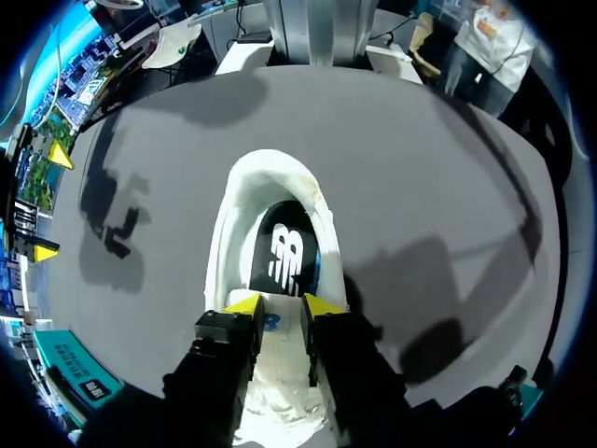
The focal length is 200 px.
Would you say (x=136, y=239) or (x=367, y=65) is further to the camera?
(x=367, y=65)

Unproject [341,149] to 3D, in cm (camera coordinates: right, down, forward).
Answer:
(5.9, -8.7, 21.9)

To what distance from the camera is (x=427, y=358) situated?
154 mm

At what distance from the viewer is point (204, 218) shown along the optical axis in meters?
0.215

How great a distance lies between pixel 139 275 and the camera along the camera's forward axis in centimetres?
20.8

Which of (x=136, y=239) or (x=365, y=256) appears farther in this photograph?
(x=136, y=239)

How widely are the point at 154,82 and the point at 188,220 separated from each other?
8.500 ft

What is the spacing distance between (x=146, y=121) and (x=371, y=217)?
0.425m

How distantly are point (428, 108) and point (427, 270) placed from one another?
255mm

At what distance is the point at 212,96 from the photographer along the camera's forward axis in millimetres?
262

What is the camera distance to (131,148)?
262mm

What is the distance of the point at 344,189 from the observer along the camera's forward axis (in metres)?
0.208

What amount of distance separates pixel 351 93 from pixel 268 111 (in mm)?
127

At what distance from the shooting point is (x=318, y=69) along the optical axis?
256 mm

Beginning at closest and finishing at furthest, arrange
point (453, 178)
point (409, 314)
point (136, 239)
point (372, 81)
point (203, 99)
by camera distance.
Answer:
point (409, 314) → point (453, 178) → point (136, 239) → point (372, 81) → point (203, 99)

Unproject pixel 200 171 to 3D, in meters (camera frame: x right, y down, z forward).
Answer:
(-0.119, -0.067, 0.230)

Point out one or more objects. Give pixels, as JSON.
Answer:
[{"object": "black insole", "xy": [284, 255]}, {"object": "white tongue", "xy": [275, 327]}, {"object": "shoe", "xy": [225, 245]}]

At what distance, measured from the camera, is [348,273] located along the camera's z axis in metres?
0.189
